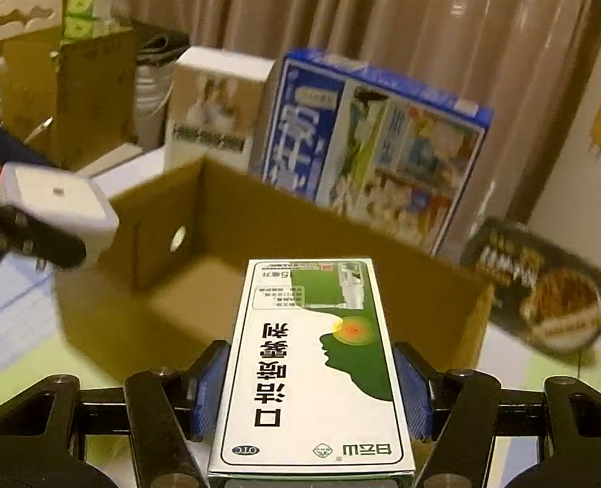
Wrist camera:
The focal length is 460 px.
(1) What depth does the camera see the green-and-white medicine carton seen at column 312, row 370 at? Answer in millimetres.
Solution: 103 millimeters.
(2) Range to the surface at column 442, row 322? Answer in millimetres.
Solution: 446 millimeters.
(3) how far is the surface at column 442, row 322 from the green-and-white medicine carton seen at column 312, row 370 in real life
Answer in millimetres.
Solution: 372 millimeters.
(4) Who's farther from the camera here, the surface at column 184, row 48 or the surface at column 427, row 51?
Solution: The surface at column 184, row 48.
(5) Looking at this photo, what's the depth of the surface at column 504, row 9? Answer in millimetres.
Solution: 1113 millimeters.
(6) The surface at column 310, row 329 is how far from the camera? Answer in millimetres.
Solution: 118 millimeters.
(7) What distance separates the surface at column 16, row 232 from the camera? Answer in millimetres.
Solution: 176 millimeters.
